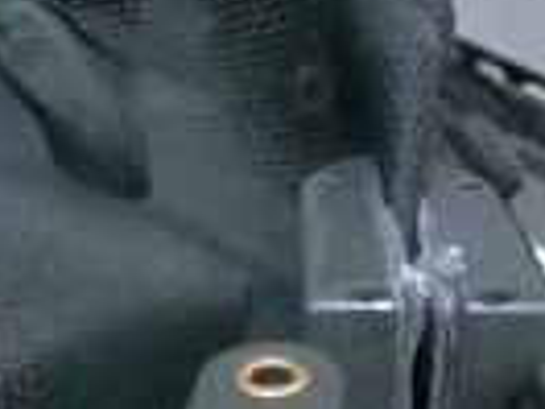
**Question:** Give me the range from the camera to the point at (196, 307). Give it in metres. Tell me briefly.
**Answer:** Estimated at 0.116 m.

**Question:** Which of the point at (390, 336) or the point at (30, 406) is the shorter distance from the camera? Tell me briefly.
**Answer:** The point at (390, 336) is closer.

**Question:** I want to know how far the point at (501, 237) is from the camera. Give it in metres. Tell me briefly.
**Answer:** Its depth is about 0.093 m.

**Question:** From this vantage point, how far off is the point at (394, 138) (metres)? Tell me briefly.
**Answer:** It's about 0.113 m away.

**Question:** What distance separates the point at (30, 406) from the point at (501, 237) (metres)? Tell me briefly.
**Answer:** approx 0.056 m

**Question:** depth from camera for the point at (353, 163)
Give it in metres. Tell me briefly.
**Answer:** The point at (353, 163) sits about 0.119 m away.

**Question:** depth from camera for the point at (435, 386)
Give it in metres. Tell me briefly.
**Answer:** 0.083 m.

